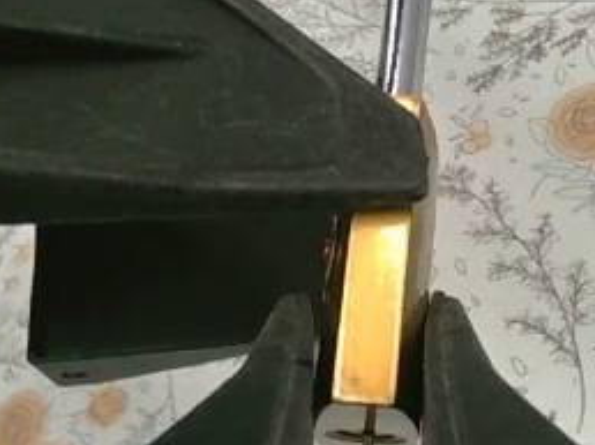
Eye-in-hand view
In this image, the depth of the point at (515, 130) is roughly 38.2 centimeters.
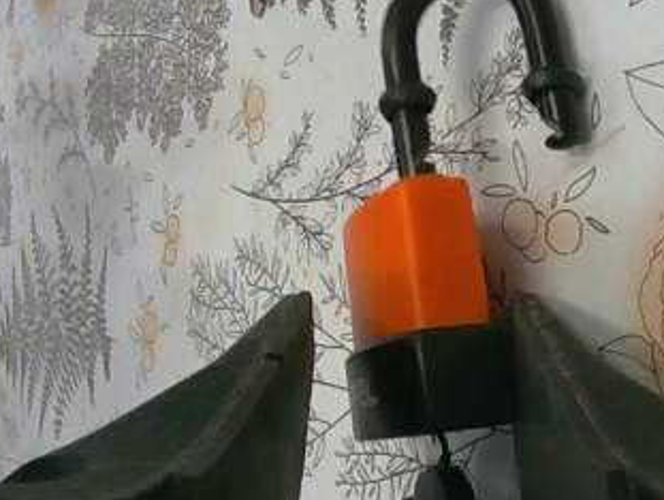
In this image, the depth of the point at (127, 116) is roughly 31.1 centimeters.
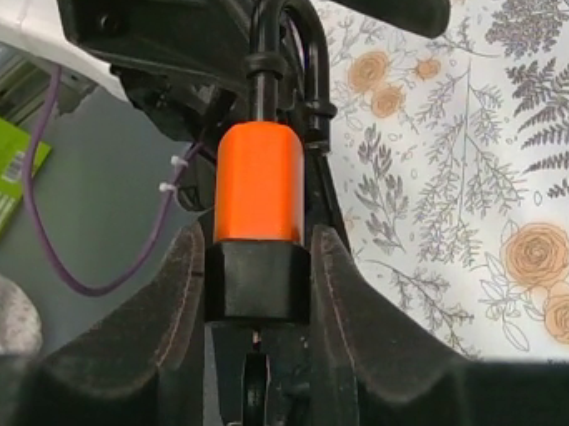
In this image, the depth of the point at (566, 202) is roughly 38.3 centimeters.
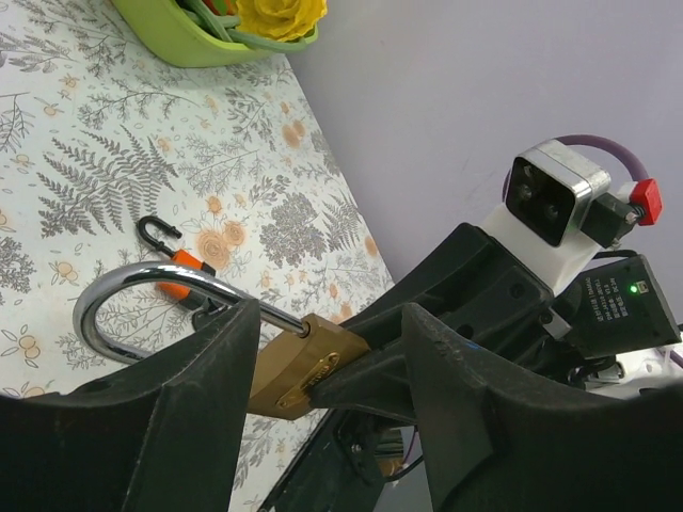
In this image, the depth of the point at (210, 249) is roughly 44.5 centimeters.
